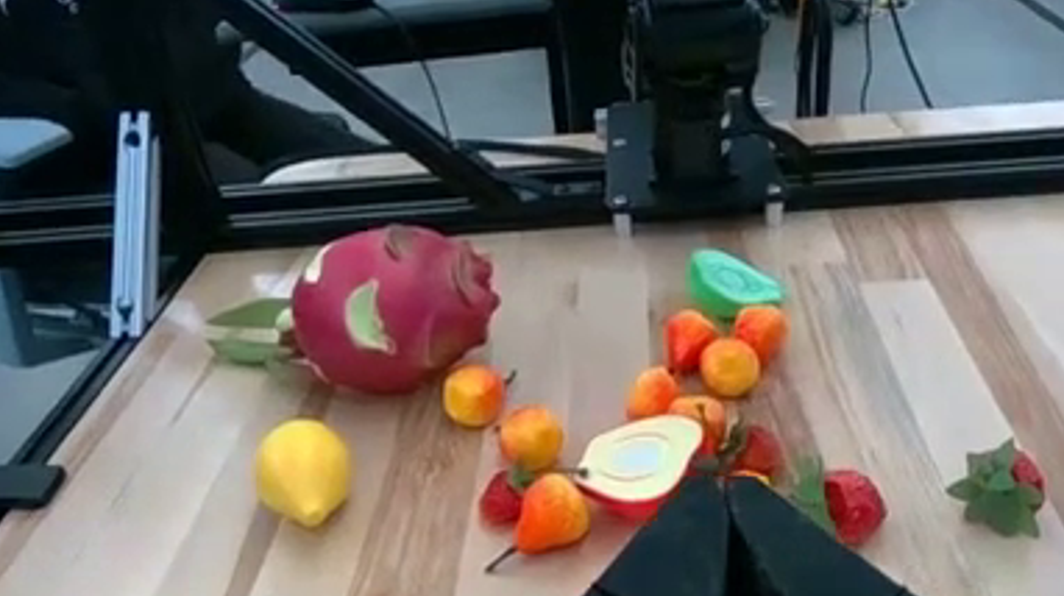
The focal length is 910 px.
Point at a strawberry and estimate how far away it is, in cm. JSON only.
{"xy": [853, 502], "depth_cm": 37.8}
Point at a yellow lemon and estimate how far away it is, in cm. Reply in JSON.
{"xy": [304, 455], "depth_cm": 40.8}
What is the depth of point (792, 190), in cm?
65.0
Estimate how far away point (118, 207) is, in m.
0.593
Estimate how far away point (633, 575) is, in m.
0.076
